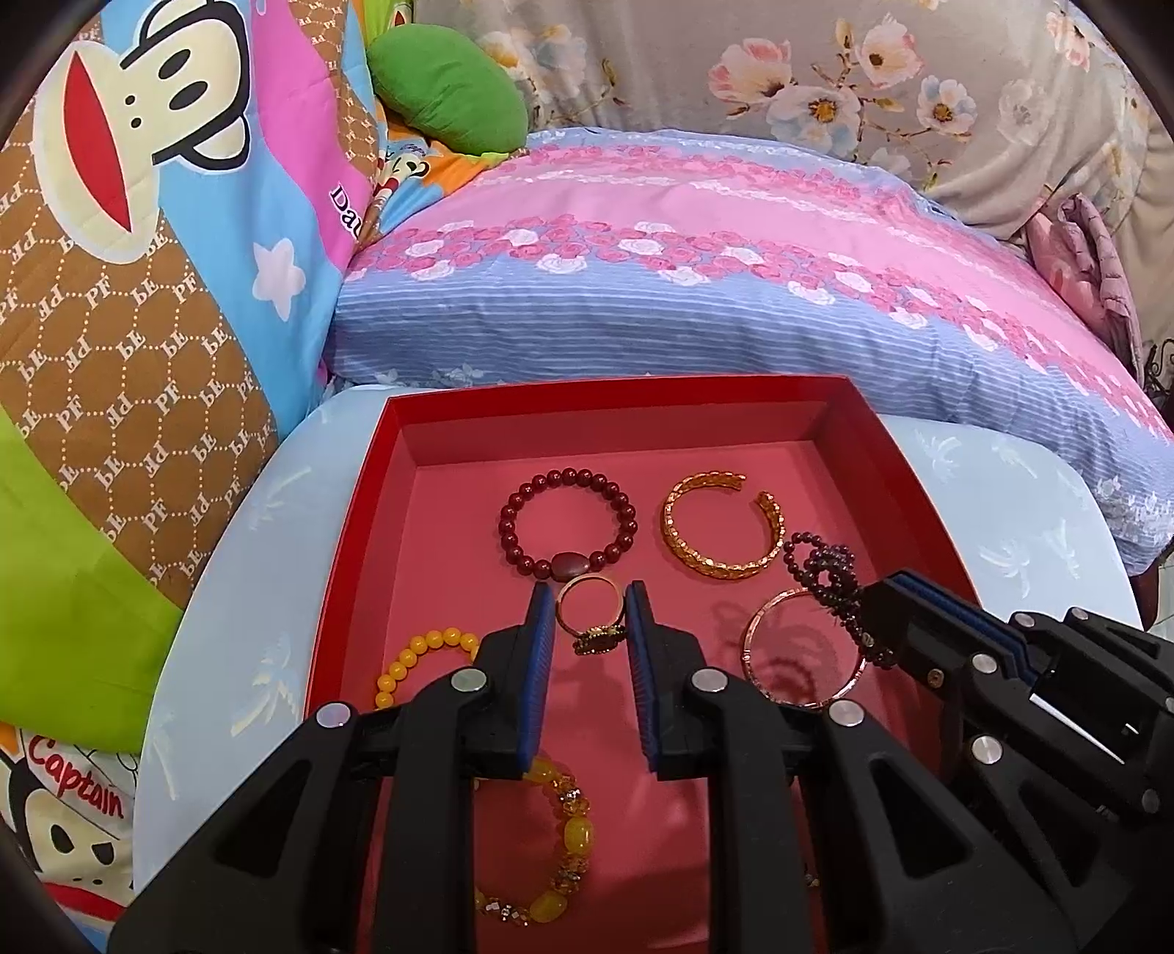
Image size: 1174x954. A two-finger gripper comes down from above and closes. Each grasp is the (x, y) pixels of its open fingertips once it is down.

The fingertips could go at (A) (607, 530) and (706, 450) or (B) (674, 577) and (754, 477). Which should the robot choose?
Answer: B

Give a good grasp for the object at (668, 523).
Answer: [[643, 495], [799, 555]]

